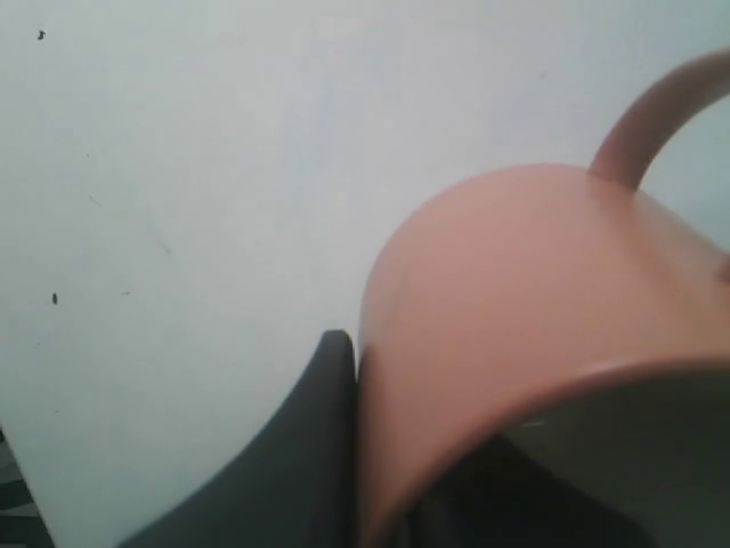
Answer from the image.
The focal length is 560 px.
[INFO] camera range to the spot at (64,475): 22.5 cm.
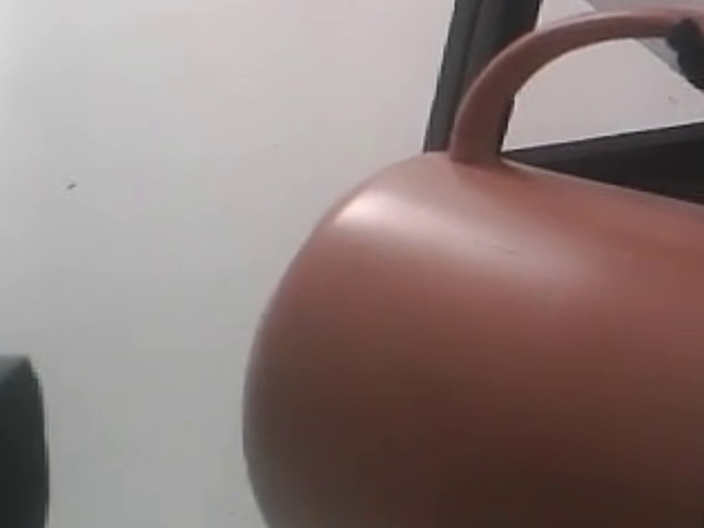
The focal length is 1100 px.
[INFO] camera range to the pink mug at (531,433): 15.0 cm.
